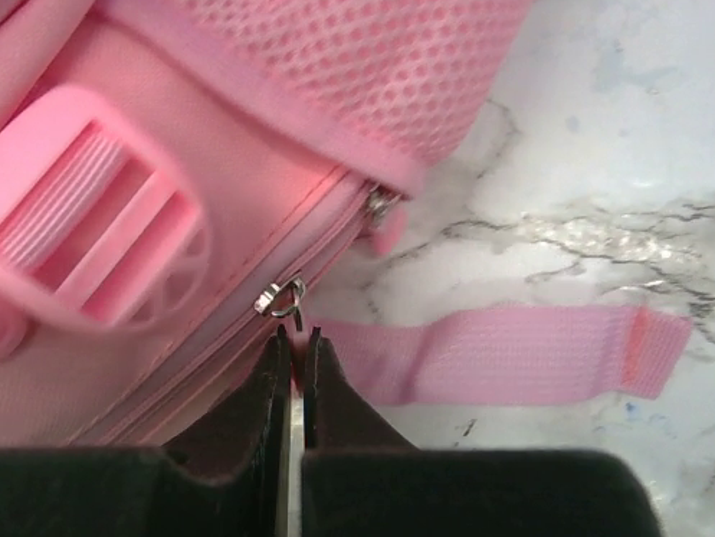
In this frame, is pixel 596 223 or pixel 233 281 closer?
pixel 233 281

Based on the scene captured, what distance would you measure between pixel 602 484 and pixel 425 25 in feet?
0.299

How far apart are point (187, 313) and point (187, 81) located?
0.145ft

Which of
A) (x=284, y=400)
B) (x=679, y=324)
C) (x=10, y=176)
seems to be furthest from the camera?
(x=679, y=324)

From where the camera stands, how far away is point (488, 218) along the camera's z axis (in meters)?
0.168

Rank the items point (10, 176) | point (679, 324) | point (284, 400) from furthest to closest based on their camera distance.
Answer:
point (679, 324) > point (284, 400) > point (10, 176)

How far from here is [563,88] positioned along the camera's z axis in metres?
0.165

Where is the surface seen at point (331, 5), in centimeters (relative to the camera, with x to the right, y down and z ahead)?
(-0.4, -4.5, 9.7)

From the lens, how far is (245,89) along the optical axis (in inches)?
3.88

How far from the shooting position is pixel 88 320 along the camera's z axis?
9.1 cm

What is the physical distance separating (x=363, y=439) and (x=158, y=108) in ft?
0.213

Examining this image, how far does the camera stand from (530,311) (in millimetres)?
165

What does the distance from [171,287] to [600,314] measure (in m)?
0.119

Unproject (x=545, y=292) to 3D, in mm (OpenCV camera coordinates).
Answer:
(54, 7, 165)

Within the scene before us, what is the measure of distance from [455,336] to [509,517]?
13.6 centimetres

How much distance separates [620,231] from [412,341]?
0.066 metres

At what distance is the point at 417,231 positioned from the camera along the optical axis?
0.559 feet

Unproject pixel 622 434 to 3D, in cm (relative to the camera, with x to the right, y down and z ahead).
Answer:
(7.4, 4.6, 16.1)

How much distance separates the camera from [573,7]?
16.6cm

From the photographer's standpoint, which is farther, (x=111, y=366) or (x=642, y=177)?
(x=642, y=177)

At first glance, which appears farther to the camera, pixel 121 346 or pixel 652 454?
pixel 652 454

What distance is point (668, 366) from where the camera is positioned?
16.0 cm

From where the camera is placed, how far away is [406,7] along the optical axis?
102 millimetres
